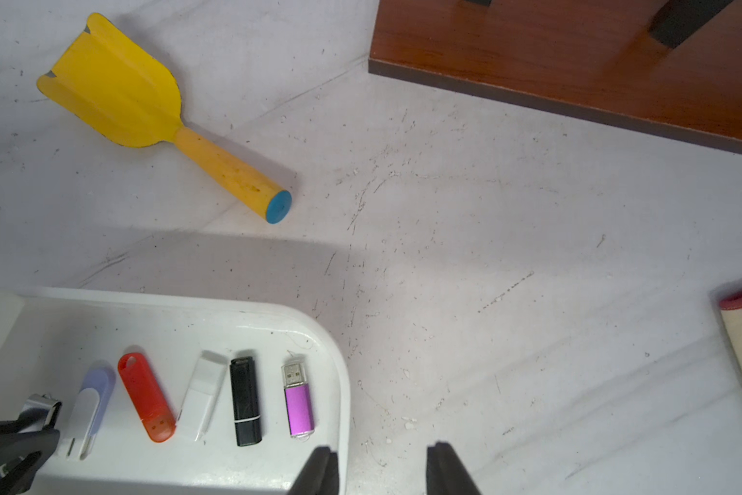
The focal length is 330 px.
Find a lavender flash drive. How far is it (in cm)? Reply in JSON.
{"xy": [294, 372], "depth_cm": 24.1}
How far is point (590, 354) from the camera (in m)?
0.26
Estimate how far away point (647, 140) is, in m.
0.27
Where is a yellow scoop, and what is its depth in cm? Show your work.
Pixel: (106, 79)
Edges: (67, 49), (277, 222)
Apparent size = √((277 − 67)² + (222 − 49)²) = 272 px
Real size ≈ 20.5 cm
Depth = focal length × real size / apparent size = 330 × 20.5 / 272 = 24.9 cm
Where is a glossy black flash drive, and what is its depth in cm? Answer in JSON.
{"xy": [248, 433], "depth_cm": 23.2}
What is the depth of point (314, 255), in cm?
25.7
